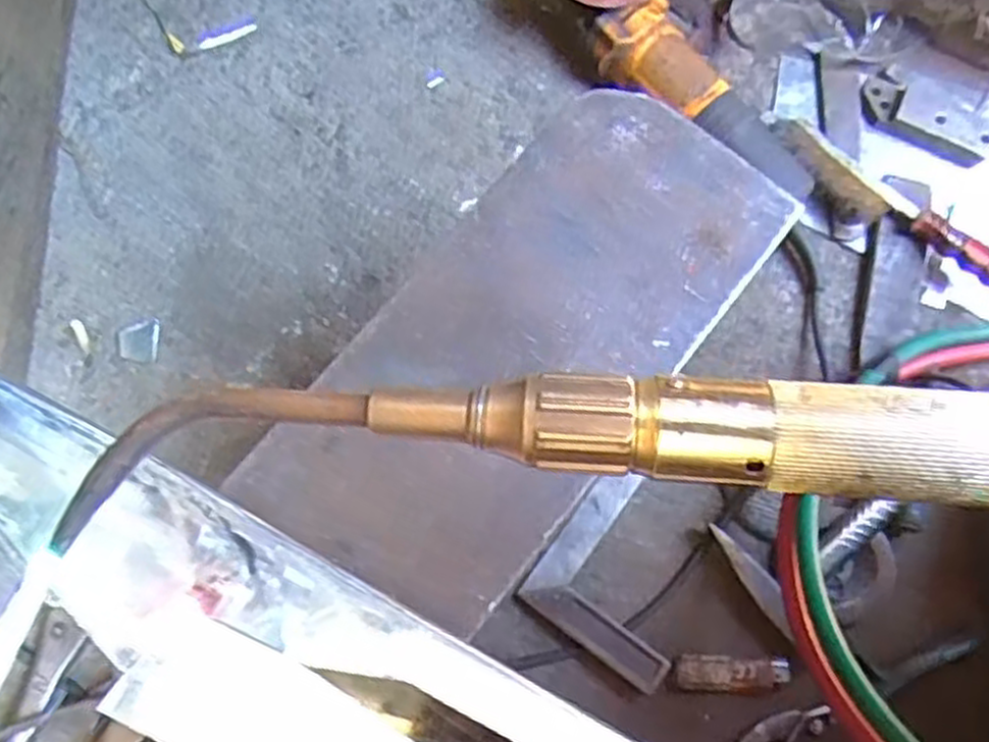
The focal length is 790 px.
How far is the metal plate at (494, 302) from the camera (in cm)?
35.9
